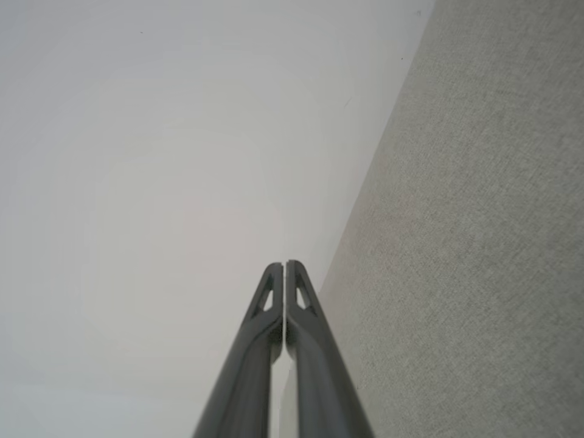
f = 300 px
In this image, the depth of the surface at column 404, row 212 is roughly 27.6 cm.
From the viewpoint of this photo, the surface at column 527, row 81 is 17.5 cm away.
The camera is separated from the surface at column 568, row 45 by 15.2 cm.
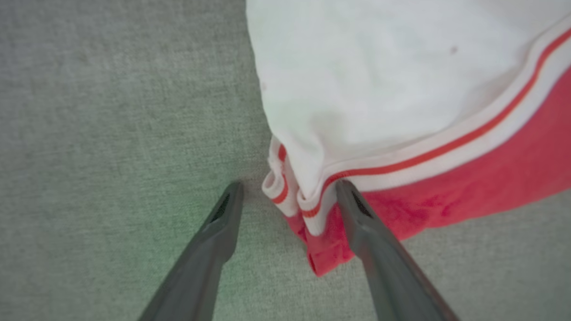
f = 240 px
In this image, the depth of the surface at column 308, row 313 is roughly 13.2 cm.
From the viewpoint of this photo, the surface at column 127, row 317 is 13.0 cm away.
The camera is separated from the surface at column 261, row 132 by 10.7 cm.
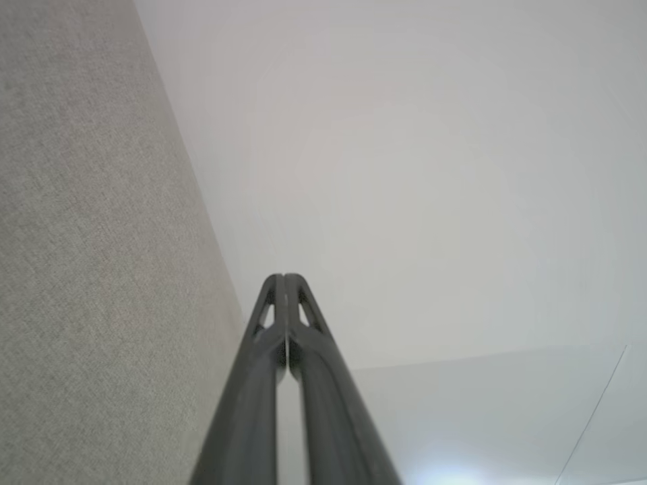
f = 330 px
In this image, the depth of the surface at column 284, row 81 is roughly 49.6 cm.
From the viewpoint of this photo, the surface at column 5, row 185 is 14.2 cm away.
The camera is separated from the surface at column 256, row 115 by 52.6 cm.
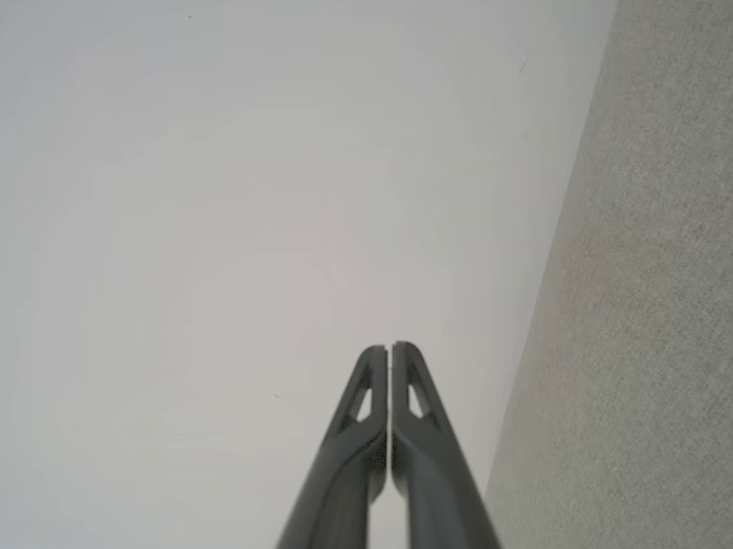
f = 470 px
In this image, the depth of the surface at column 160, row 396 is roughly 66.8 cm.
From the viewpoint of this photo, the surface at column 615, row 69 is 30.2 cm away.
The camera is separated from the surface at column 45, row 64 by 48.0 cm.
